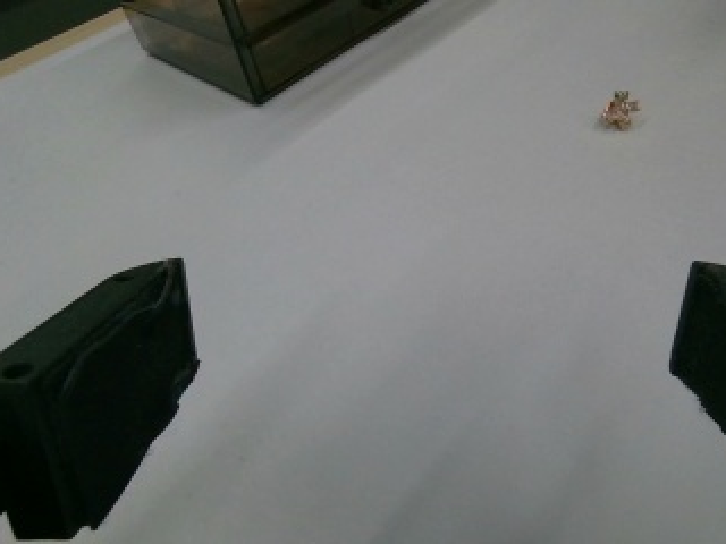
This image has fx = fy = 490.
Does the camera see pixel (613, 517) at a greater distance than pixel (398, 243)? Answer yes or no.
No.
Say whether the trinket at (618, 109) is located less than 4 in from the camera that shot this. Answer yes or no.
No.
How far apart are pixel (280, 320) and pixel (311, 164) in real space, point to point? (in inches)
3.6
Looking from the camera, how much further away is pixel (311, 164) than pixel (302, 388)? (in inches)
3.1
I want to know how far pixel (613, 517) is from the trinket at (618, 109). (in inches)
7.0
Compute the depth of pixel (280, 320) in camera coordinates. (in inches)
7.3
